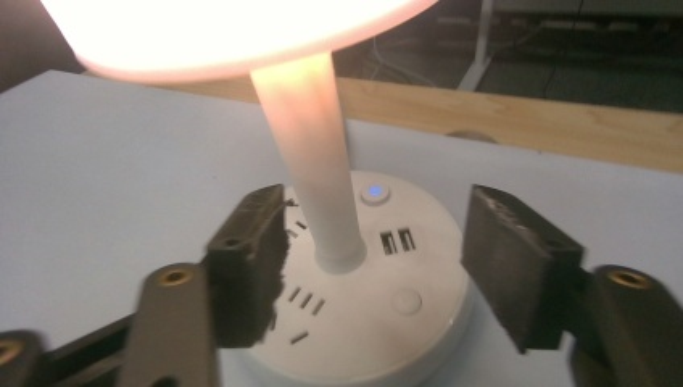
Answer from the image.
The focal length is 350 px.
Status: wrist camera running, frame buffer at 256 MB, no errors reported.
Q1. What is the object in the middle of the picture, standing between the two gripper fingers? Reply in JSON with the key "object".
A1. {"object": "lamp"}

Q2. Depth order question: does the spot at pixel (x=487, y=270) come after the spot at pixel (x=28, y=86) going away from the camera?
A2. nope

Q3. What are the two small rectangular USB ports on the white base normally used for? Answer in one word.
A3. Charging

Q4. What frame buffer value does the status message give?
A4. The frame buffer is at 256 MB.

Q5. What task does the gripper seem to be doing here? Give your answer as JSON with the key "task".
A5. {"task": "reaching toward the white device on the table, possibly to operate it"}

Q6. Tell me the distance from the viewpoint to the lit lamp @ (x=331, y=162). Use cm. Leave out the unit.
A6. 11.5

